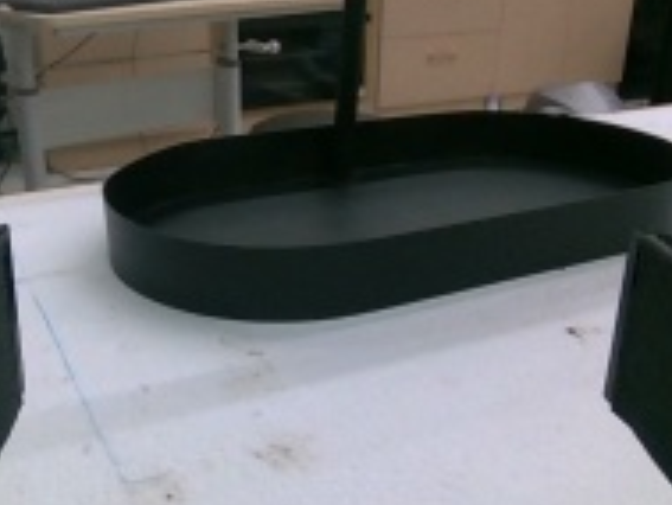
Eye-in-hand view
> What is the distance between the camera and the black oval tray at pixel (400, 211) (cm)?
The z-distance from the camera to the black oval tray at pixel (400, 211) is 41 cm.
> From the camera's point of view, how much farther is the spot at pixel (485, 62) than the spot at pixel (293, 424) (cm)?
The depth gap between the spot at pixel (293, 424) and the farther spot at pixel (485, 62) is 323 cm.
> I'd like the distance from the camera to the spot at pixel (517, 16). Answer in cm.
The spot at pixel (517, 16) lies at roughly 346 cm from the camera.
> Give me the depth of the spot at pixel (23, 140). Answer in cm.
The distance from the camera to the spot at pixel (23, 140) comes out to 179 cm.
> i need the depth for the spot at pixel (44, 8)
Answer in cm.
The spot at pixel (44, 8) is at a depth of 139 cm.
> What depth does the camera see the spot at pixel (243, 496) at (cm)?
Looking through the camera, the spot at pixel (243, 496) is about 20 cm away.
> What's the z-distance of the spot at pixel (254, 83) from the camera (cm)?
Looking through the camera, the spot at pixel (254, 83) is about 295 cm away.
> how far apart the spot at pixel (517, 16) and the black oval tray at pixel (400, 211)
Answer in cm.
Taking depth into account, the spot at pixel (517, 16) and the black oval tray at pixel (400, 211) are 330 cm apart.
